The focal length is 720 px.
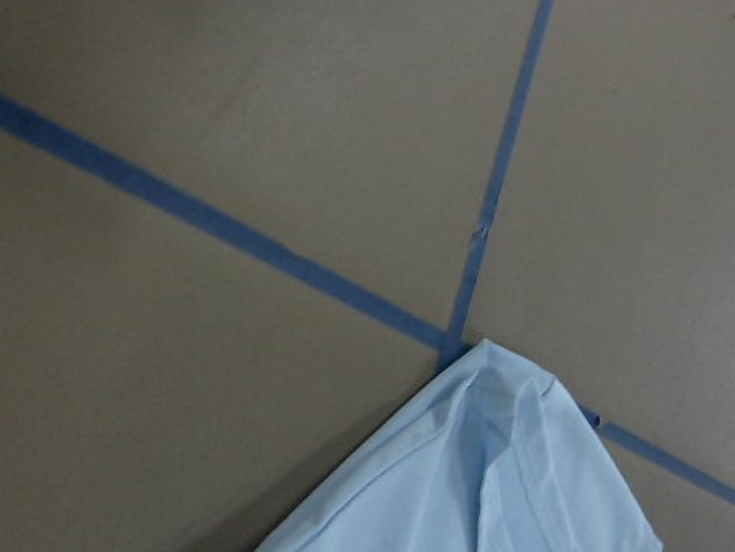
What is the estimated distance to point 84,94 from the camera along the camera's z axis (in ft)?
0.752

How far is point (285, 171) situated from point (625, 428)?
0.266 meters

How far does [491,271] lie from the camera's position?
0.357 meters

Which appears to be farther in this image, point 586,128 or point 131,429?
point 586,128

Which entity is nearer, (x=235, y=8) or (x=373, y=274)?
(x=235, y=8)

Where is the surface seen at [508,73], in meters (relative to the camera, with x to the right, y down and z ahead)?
(0.071, -0.102, 0.364)

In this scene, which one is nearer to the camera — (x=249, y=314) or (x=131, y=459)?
(x=131, y=459)

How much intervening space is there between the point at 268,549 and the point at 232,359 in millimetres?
73

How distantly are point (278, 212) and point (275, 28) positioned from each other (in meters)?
0.071

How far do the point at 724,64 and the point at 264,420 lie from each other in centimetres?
42.7

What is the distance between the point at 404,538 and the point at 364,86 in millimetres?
194

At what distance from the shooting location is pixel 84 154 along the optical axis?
230 millimetres

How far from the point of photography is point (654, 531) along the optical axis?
17.78 inches

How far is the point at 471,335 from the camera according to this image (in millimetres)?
348

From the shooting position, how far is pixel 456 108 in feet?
1.117

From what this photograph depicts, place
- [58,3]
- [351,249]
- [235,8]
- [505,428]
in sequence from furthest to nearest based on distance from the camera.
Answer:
[505,428]
[351,249]
[235,8]
[58,3]

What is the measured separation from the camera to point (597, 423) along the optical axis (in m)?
0.414

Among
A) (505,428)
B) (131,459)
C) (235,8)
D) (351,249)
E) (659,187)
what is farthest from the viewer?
(659,187)

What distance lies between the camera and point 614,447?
0.423 metres

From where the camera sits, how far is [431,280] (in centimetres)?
33.1

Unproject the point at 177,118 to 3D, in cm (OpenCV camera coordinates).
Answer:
(-6.7, -5.5, 25.1)

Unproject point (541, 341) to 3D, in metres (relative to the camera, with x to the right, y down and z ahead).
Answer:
(0.090, 0.034, 0.382)

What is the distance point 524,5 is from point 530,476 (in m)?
0.239
